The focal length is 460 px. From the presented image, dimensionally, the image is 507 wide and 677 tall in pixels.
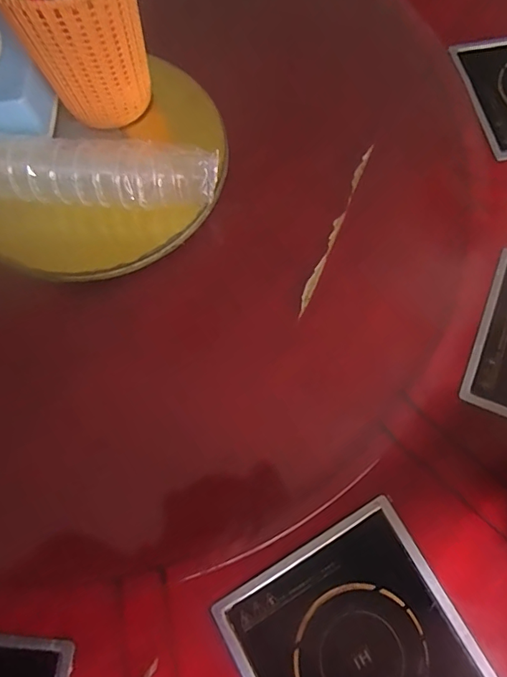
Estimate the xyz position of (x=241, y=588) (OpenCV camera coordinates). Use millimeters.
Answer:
(-11, 237, 447)

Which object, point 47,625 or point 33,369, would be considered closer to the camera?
point 47,625

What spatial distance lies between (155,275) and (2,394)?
225 millimetres

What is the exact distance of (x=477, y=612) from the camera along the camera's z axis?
0.436 metres

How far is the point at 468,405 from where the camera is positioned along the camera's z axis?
49.1 centimetres

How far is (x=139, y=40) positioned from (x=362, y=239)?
32.6 cm

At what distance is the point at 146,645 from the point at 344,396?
0.977 feet

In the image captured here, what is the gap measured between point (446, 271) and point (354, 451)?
23.7 centimetres

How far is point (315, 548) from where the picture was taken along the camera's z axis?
1.499ft

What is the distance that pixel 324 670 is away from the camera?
42.5 cm

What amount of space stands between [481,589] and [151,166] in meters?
0.552

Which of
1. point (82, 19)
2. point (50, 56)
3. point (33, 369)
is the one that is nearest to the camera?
point (82, 19)

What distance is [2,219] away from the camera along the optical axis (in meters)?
0.584

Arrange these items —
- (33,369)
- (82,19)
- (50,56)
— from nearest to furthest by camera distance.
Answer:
(82,19)
(50,56)
(33,369)

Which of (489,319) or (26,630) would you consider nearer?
(26,630)

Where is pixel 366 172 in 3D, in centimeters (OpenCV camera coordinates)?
(14.5, -21.2, 57.7)

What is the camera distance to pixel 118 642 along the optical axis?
0.434 metres

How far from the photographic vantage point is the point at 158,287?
0.555 meters

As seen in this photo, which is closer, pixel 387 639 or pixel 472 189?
pixel 387 639

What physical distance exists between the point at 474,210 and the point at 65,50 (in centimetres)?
48.7

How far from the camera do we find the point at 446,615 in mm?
439

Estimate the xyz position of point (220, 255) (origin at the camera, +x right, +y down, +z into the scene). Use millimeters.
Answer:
(-38, -100, 551)

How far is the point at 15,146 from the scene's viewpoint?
1.739ft
